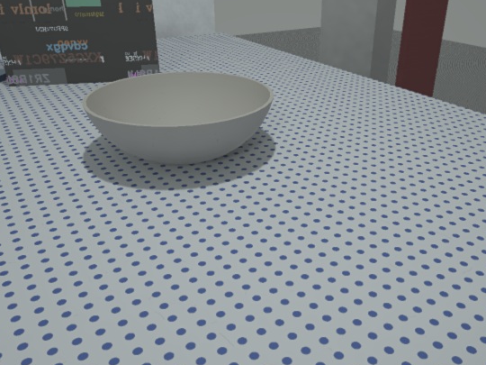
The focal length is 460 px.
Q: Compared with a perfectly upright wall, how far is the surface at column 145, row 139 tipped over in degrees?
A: 24
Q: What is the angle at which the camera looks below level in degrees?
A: 27
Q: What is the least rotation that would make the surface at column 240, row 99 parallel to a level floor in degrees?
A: 60
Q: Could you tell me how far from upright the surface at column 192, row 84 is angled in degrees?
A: 23
